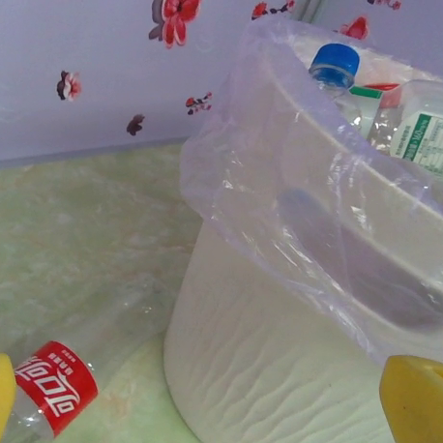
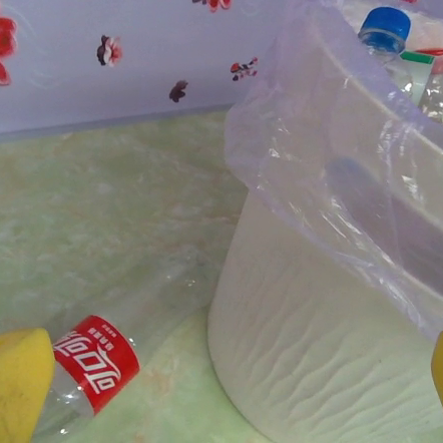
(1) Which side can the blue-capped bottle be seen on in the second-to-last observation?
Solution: right
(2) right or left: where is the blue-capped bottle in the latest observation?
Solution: right
